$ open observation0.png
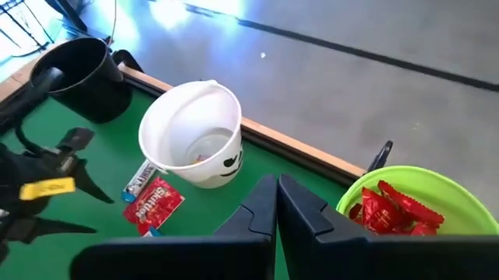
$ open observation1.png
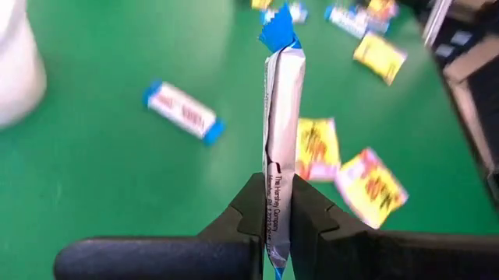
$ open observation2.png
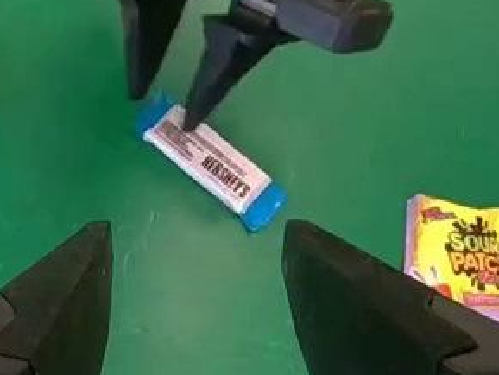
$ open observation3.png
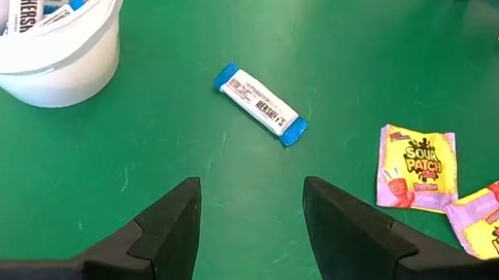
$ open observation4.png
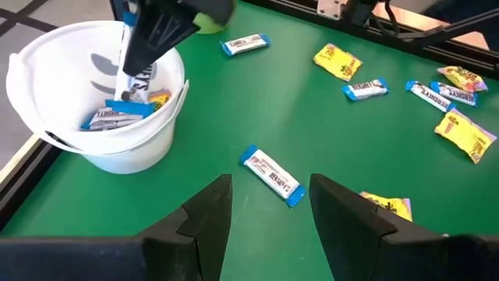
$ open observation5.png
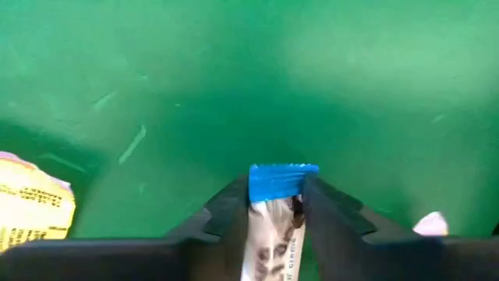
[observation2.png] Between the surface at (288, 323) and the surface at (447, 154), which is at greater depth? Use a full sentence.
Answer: In terms of distance to the camera, between the surface at (288, 323) and the surface at (447, 154) the larger belongs to the surface at (447, 154).
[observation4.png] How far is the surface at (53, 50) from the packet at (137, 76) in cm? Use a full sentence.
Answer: The Euclidean distance from the surface at (53, 50) to the packet at (137, 76) measures 9.8 cm.
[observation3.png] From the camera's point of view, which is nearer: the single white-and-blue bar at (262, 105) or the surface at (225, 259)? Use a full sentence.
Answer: Comparing the single white-and-blue bar at (262, 105) and the surface at (225, 259), the smaller distance from the camera belongs to the surface at (225, 259).
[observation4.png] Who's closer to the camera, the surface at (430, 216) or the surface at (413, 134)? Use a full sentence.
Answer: Comparing how far the surface at (430, 216) and the surface at (413, 134) are from the camera, the nearer is the surface at (430, 216).
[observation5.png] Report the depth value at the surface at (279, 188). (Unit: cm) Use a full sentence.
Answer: The estimated depth of the surface at (279, 188) from the camera is 9.1 cm.
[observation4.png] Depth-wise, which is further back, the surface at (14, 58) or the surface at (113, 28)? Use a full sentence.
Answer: Of the surface at (14, 58) and the surface at (113, 28), the one farther from the camera is the surface at (113, 28).
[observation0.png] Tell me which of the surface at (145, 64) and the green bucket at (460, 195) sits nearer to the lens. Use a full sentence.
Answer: Measured from the camera, the closer of the surface at (145, 64) and the green bucket at (460, 195) is the green bucket at (460, 195).
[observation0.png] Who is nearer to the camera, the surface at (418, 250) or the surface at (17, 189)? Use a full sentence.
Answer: Checking the surface at (418, 250) against the surface at (17, 189), the one with less depth is the surface at (418, 250).
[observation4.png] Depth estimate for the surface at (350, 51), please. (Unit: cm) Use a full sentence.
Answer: The surface at (350, 51) sits 50.6 cm from the camera.
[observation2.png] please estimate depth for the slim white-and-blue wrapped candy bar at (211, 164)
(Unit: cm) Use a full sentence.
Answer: The camera is separated from the slim white-and-blue wrapped candy bar at (211, 164) by 31.9 cm.
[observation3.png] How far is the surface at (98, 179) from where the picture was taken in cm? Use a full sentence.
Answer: The surface at (98, 179) has a depth from the camera of 26.8 cm.
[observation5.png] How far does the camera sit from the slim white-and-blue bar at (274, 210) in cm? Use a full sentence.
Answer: The slim white-and-blue bar at (274, 210) is at a depth of 9.2 cm.
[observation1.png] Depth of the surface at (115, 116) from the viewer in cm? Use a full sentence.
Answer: Relative to the camera, the surface at (115, 116) sits at a depth of 26.5 cm.
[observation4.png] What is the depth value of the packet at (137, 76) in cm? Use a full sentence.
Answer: From the lens, the packet at (137, 76) is about 23.7 cm away.
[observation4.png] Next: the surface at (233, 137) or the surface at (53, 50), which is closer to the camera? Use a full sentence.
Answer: Between the surface at (53, 50) and the surface at (233, 137), the nearer to the camera turns out to be the surface at (53, 50).
